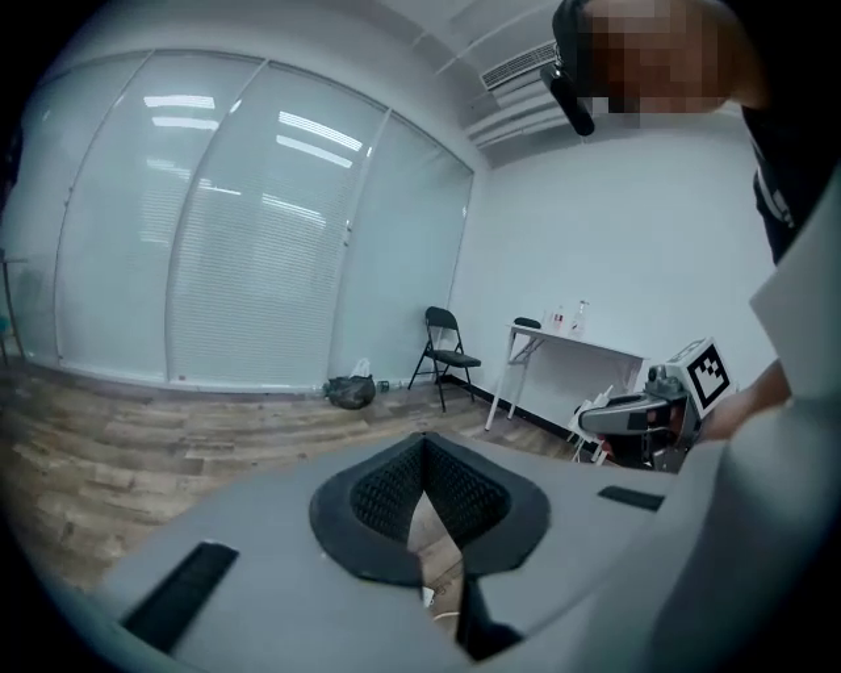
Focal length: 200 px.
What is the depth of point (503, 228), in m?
1.820
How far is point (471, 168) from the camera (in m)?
1.790
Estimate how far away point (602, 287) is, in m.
1.147
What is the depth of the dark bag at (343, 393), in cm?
138.7
